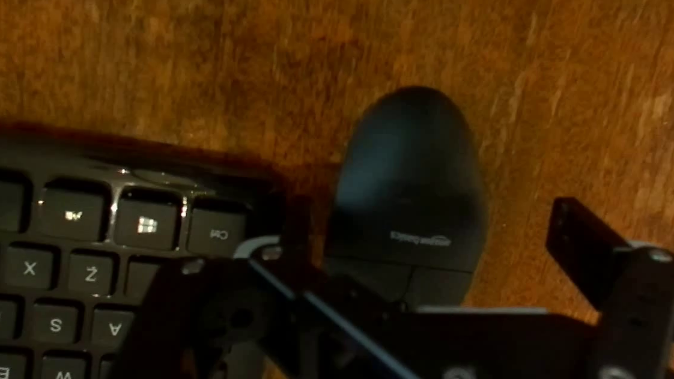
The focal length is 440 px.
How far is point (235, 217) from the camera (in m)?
0.155
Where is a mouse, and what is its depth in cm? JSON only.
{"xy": [406, 187], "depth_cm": 15.2}
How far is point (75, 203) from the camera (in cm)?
14.5
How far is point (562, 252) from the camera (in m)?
0.152
